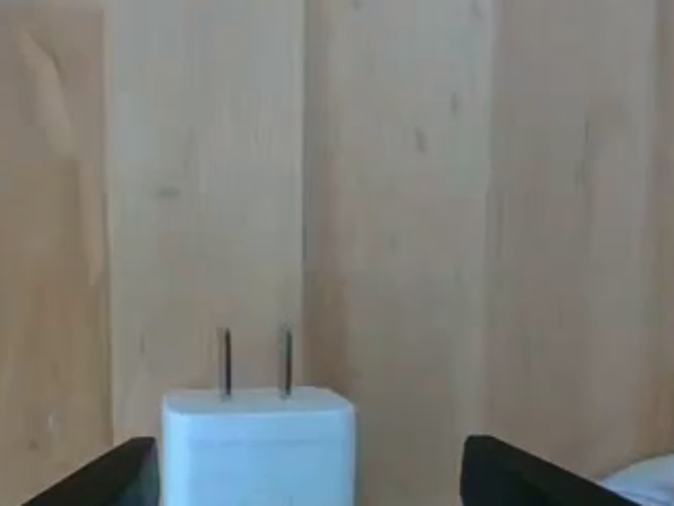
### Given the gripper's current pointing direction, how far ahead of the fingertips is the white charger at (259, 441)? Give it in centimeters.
2.0

